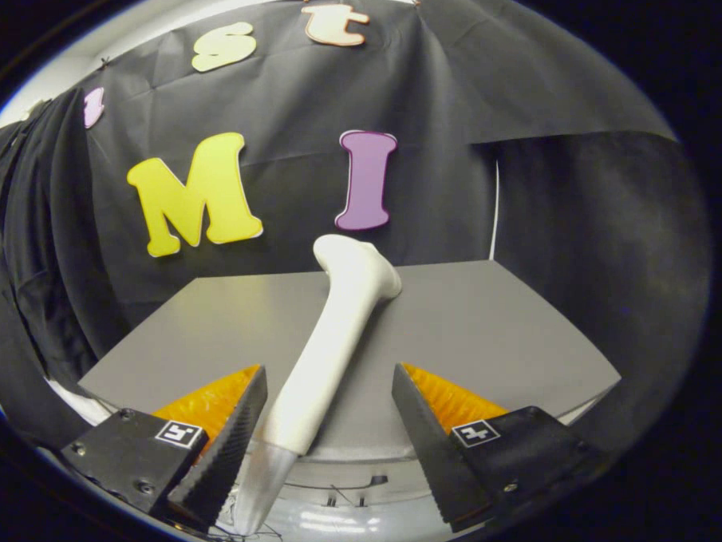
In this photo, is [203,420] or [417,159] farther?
[417,159]

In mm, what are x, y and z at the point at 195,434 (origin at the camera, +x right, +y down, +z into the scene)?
(-55, 67, 56)

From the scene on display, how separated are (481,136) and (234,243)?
0.669m

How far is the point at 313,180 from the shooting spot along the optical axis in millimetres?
556

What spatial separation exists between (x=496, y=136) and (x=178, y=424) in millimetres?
661

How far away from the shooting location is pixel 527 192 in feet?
1.454

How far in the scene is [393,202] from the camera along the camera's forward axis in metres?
0.601

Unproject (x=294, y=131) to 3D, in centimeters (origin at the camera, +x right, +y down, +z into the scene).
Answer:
(-14.5, -37.4, 50.0)

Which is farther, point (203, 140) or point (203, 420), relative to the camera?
point (203, 140)

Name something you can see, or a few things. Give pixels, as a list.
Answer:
- white plastic garment steamer (334, 337)
- grey table (495, 337)

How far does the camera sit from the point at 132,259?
1.742 feet

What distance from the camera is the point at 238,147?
1.616 ft

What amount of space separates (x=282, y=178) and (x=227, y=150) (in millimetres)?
166

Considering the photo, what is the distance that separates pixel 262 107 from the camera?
460mm

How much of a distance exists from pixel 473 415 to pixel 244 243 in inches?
24.51

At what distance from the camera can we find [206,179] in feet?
1.660

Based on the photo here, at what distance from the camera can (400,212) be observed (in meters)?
0.611

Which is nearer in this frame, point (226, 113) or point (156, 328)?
point (156, 328)
